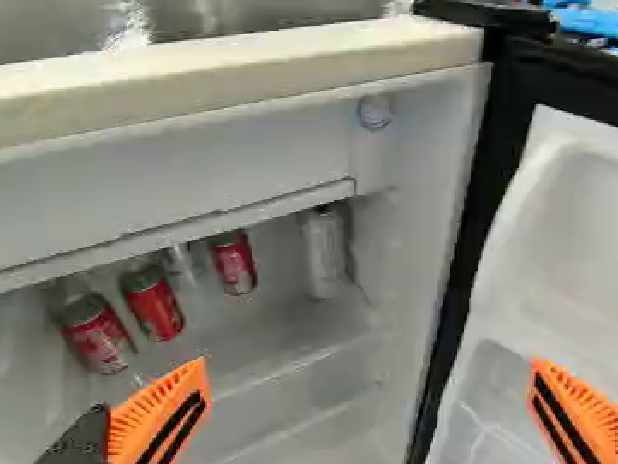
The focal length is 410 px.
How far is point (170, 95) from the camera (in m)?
0.200
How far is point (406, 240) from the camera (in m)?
0.445
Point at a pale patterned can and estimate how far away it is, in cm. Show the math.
Location: (95, 333)
Edge pixels: (72, 300), (121, 369)
Apparent size = √((121 − 72)² + (369 − 300)²) = 85 px
Actual size ≈ 10.5 cm
Depth = focal length × actual size / apparent size = 410 × 10.5 / 85 = 50.6 cm
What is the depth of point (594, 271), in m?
0.274
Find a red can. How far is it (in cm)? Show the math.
Location: (148, 293)
Edge pixels: (136, 269), (169, 339)
Apparent size = √((169 − 136)² + (339 − 269)²) = 77 px
Actual size ≈ 10.5 cm
Depth = focal length × actual size / apparent size = 410 × 10.5 / 77 = 55.9 cm
